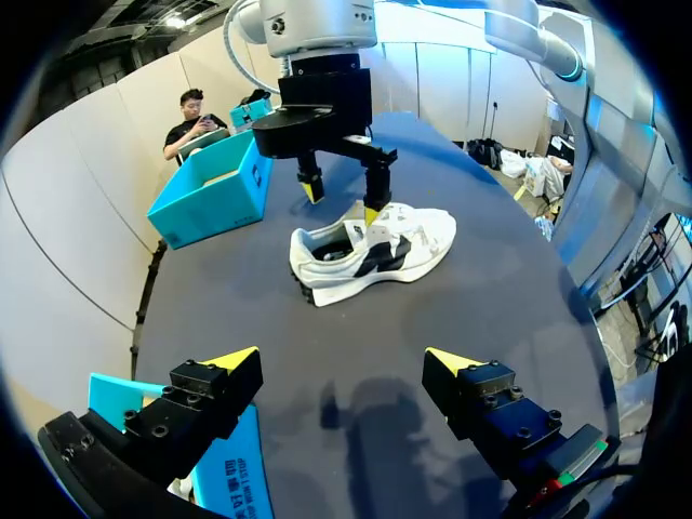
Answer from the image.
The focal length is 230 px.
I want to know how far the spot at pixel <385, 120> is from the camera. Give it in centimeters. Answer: 86.2 centimeters.
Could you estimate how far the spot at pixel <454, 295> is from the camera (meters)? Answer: Depth: 0.338 meters.
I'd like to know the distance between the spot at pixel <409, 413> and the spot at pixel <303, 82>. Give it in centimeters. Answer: It's about 38.1 centimeters.
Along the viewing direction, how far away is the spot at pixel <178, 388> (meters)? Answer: Estimated at 0.057 meters.
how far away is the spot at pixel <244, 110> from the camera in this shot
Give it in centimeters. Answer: It's about 139.0 centimeters away.
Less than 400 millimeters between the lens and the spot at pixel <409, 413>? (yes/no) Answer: yes
